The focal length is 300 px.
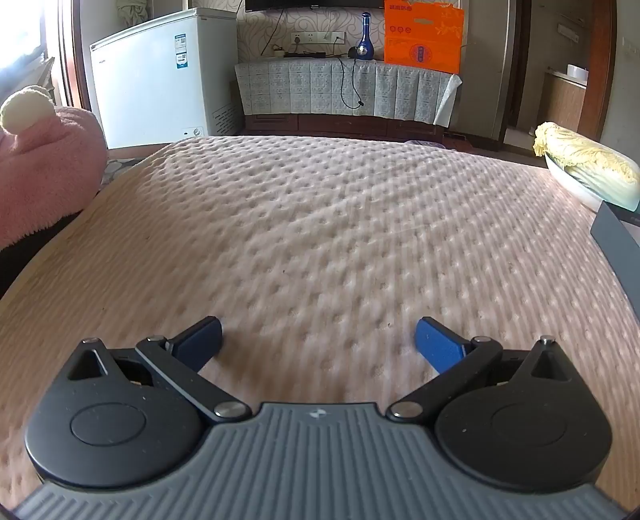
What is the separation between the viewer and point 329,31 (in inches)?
60.71

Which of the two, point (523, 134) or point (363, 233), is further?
point (523, 134)

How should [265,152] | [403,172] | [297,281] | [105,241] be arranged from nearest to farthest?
[297,281], [105,241], [403,172], [265,152]

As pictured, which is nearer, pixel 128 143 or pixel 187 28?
pixel 187 28

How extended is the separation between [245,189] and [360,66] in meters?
1.405

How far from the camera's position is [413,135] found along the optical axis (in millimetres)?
1521

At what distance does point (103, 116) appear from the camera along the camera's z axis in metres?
1.400

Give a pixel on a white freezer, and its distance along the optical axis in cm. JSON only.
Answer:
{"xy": [160, 76], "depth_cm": 125.3}

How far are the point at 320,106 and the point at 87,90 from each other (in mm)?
1594

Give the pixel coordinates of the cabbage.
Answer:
(588,164)

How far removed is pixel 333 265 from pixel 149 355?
0.137 metres

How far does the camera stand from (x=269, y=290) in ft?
0.587

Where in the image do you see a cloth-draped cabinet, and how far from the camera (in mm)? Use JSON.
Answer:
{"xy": [344, 88], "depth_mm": 1417}

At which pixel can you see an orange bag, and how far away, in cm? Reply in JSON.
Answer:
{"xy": [424, 40], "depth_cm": 117.1}

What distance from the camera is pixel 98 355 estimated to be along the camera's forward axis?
7.0cm

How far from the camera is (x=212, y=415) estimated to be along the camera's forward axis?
57 mm

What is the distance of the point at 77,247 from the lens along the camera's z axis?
20.4 cm

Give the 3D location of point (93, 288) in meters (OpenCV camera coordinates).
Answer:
(-0.164, 0.027, 0.171)

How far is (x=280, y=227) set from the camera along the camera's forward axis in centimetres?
22.8

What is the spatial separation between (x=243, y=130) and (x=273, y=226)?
1871mm

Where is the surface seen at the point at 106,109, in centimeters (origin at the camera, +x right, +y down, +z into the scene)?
(-133.8, -89.1, 136.7)
